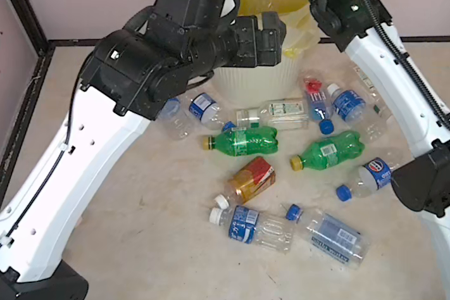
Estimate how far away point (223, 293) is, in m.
0.832
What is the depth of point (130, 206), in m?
0.940
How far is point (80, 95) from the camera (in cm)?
43.2
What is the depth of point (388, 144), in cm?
103.4
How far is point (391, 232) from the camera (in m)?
0.907
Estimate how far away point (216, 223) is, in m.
0.878
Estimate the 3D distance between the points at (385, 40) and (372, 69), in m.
0.045
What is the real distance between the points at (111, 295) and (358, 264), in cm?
45.5
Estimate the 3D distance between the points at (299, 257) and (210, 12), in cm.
58.9
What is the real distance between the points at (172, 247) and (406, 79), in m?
0.554
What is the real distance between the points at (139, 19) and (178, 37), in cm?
5.5
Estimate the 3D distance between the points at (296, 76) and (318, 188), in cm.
28.0
